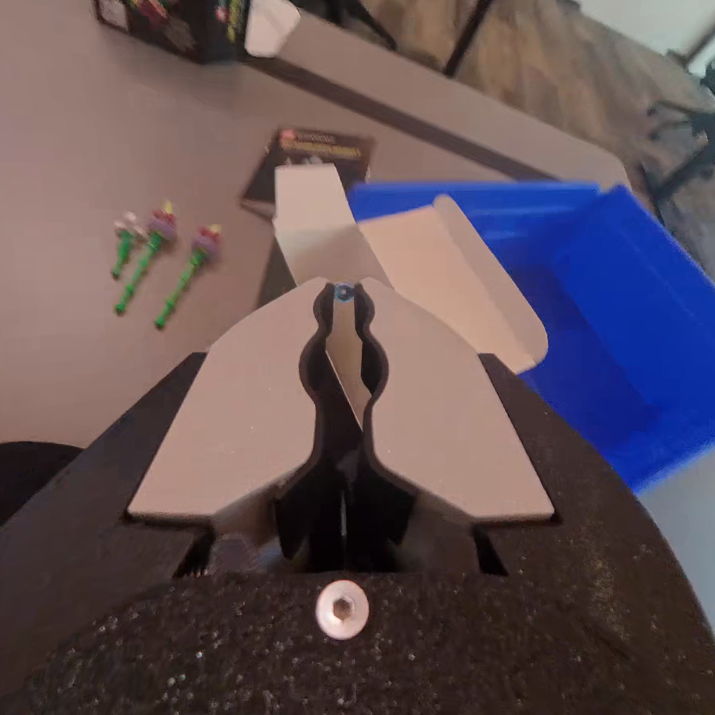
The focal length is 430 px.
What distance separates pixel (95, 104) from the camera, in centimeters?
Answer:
35.1
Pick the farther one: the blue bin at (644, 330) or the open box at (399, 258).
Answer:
blue bin
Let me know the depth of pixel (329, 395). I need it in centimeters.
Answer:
17.0
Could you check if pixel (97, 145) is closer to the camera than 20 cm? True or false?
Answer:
False
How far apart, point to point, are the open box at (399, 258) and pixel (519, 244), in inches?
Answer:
9.4
